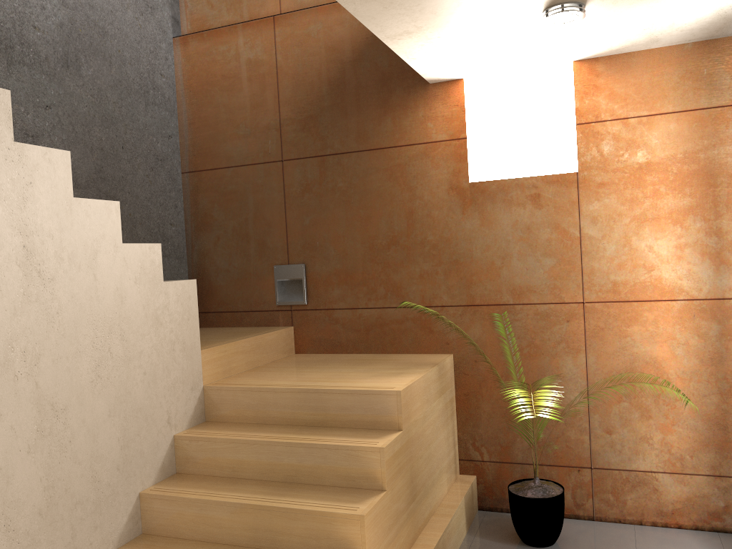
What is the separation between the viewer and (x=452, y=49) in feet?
10.3

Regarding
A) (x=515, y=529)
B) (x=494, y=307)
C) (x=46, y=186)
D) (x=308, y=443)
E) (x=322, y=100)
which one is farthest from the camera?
(x=322, y=100)

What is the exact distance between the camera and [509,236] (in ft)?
11.8

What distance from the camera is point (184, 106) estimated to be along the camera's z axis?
4359mm

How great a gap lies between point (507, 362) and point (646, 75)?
1.71 metres

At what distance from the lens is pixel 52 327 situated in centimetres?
236

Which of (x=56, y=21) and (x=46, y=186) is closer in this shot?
(x=46, y=186)

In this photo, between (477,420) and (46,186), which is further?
(477,420)

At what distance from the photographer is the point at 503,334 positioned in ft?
11.9

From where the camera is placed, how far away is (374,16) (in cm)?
264

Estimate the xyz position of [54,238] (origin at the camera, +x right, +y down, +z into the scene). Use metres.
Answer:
(-1.17, -0.14, 2.39)

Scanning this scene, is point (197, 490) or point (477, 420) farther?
point (477, 420)

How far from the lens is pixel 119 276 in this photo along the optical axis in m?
2.69

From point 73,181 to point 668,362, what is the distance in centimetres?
336

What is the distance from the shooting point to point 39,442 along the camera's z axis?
7.50 feet

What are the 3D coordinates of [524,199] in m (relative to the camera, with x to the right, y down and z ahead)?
(0.89, -0.42, 3.57)

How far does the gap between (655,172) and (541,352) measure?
1131mm

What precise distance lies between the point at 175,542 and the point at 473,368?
1.87 metres

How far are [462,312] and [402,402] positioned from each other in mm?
1031

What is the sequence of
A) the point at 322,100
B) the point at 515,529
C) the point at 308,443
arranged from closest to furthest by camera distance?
the point at 308,443, the point at 515,529, the point at 322,100

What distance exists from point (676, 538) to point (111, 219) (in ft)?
10.3

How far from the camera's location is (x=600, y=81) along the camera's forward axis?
3394 millimetres

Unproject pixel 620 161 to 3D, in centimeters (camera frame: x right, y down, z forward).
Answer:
(135, -60, 338)
